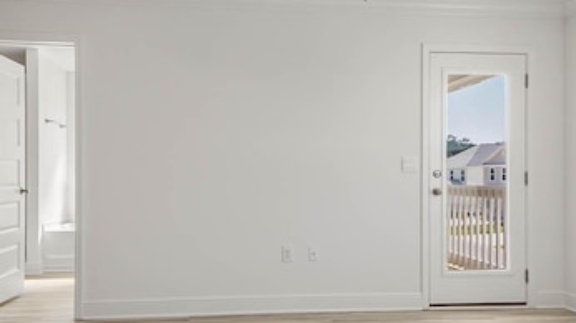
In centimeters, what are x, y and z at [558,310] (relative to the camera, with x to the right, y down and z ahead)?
(214, 119, 415)

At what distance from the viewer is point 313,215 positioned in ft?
13.0

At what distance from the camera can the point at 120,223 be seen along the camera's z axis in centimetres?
370

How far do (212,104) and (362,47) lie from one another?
1280 millimetres

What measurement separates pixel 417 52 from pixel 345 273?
6.12ft

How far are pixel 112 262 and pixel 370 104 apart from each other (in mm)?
2349

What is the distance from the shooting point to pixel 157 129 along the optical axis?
12.3 ft

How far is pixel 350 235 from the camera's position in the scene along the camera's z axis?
4022 millimetres

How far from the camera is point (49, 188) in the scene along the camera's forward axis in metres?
5.67

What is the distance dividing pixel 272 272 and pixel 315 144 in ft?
3.48

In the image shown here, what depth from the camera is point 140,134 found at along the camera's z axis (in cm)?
373

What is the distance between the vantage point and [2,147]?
3954mm

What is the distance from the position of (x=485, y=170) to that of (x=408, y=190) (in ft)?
2.23

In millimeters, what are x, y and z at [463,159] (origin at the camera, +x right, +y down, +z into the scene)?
(1426, -21, 4215)

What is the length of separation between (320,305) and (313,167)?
3.56 feet

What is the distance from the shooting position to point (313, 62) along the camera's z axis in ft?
13.0

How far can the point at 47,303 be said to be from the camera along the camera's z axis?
4030mm

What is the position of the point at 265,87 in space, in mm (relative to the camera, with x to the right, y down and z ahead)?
(-185, -580, 3911)
